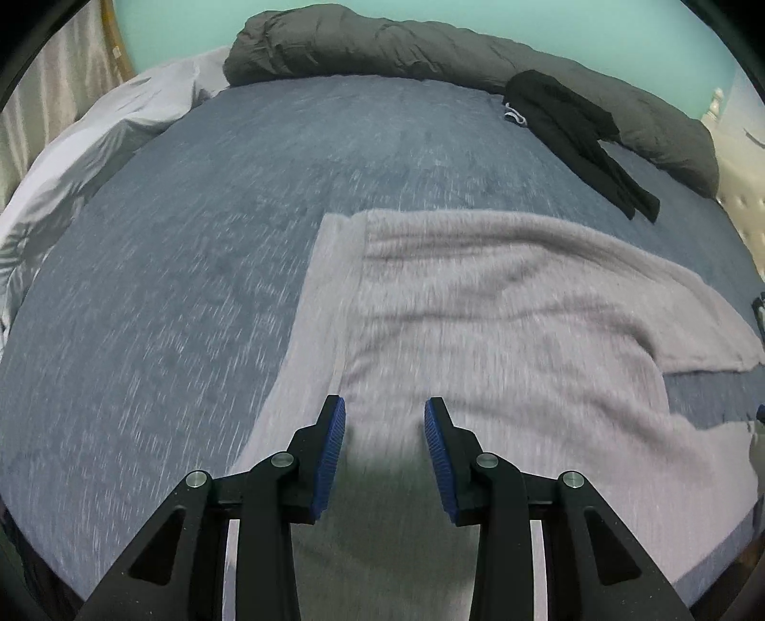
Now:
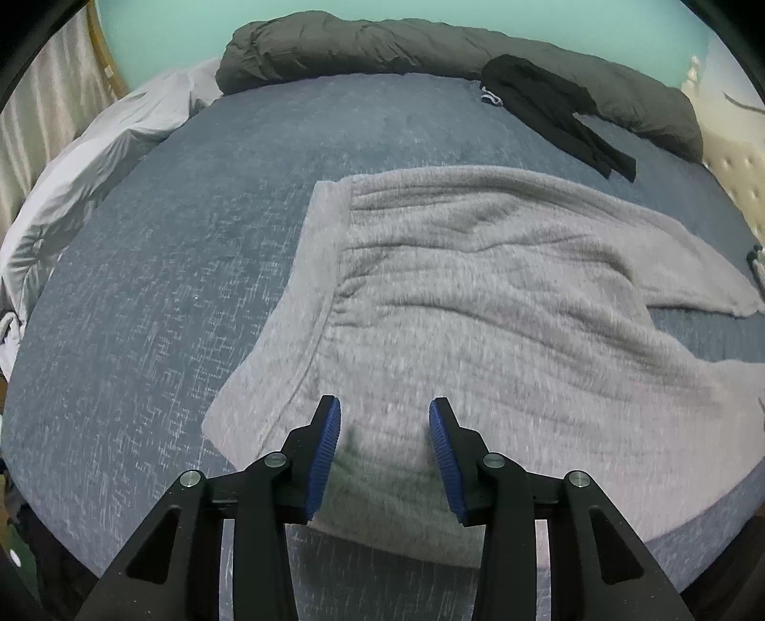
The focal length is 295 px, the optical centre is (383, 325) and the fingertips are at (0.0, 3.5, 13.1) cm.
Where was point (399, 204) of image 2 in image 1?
[421, 255]
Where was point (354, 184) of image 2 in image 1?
[369, 226]
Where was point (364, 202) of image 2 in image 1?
[381, 250]
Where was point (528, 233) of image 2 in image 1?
[559, 299]
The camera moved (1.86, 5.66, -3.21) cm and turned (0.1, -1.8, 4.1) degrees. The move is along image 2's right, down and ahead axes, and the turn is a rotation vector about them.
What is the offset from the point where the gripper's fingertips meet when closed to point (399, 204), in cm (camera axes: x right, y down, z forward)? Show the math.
Same point in image 1: (421, 255)
Lens distortion: too large to triangulate
Depth ~ 26.3 cm
Right of the camera ~ 1.5 cm
Down from the camera ~ -11.4 cm
From the fingertips = (right, down, depth) - fingertips = (1.5, -11.4, 26.3) - (0.0, 3.5, 13.1) = (1.5, -14.9, 13.2) cm
Is that point where the fingertips would close? no
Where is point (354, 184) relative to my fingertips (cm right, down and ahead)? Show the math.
Same point in image 1: (369, 226)
Lens distortion: too large to triangulate
Depth ~ 26.6 cm
Right of the camera ~ -2.9 cm
Down from the camera ~ -13.9 cm
From the fingertips = (right, down, depth) - fingertips = (-2.9, -13.9, 26.6) - (0.0, 3.5, 13.1) = (-2.9, -17.4, 13.5) cm
Is that point where the fingertips would close? no
